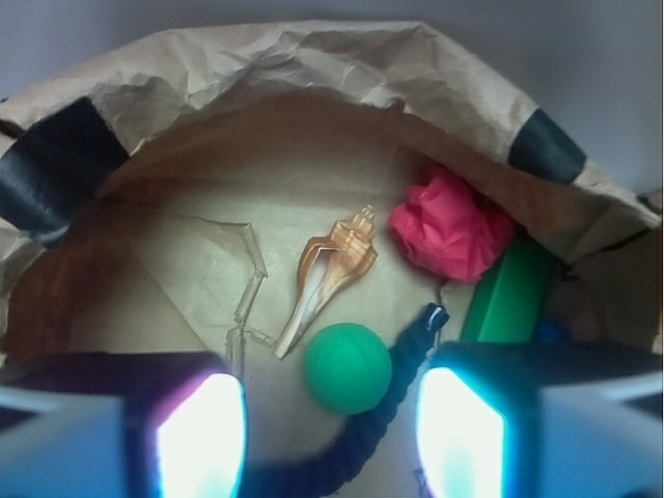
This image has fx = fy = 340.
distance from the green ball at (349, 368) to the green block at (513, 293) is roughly 9.4 cm
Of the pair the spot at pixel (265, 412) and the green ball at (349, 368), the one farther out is the spot at pixel (265, 412).
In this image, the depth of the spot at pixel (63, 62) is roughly 19.0 cm.
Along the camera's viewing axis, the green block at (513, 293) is 16.8 cm out.
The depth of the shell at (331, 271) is 16.8 cm.
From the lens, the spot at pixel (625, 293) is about 10.6 cm away.
